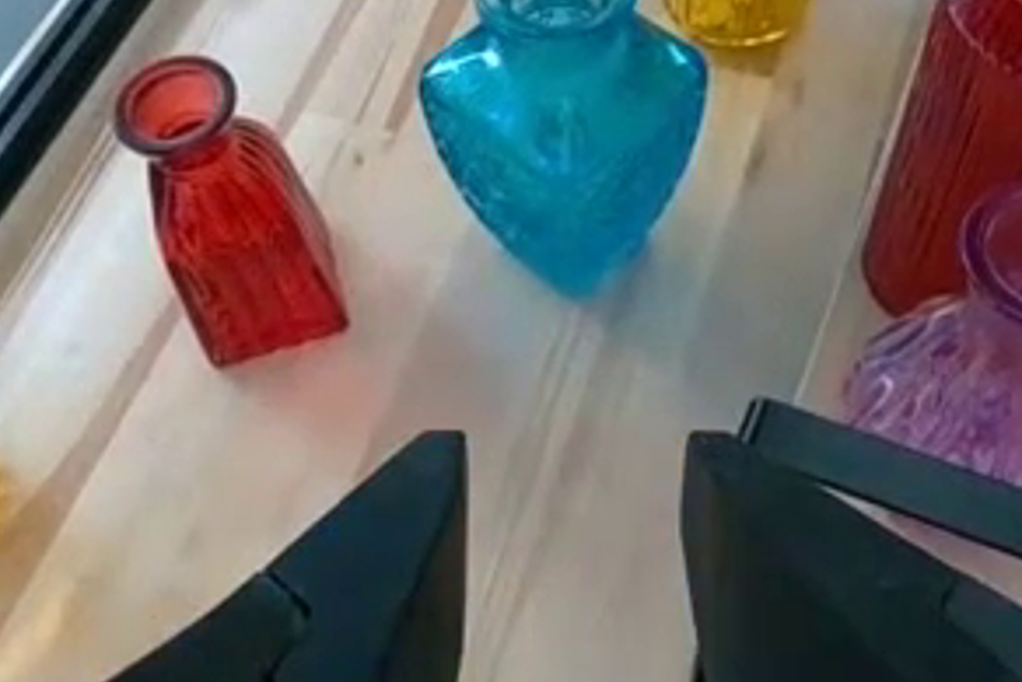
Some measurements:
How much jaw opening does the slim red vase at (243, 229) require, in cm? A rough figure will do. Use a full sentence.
To fit around the slim red vase at (243, 229), the fingers should spread 4 cm.
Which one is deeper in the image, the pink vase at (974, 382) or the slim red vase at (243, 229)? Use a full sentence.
Of the slim red vase at (243, 229) and the pink vase at (974, 382), the camera is farther from the slim red vase.
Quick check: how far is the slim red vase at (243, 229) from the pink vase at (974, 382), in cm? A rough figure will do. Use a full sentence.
The straight-line distance between the slim red vase at (243, 229) and the pink vase at (974, 382) is 22 cm.
